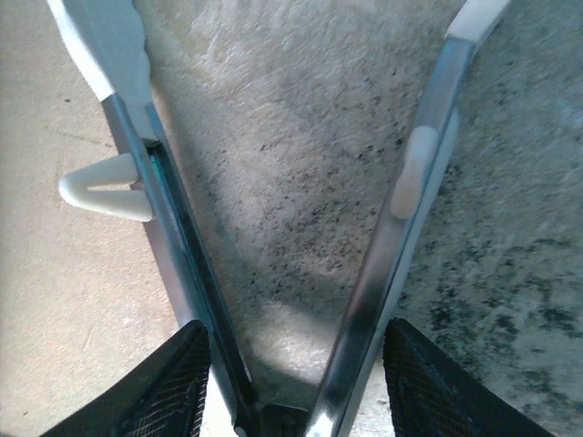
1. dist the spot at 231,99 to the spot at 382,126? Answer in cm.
Looks like 4.8cm.
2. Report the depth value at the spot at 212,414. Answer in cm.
11.8cm from the camera.
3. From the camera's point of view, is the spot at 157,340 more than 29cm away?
No
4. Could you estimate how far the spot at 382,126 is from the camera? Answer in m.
That's 0.098m.
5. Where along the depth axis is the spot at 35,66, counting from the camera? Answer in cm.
Approximately 14.3cm.
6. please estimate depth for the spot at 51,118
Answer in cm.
14.1cm.
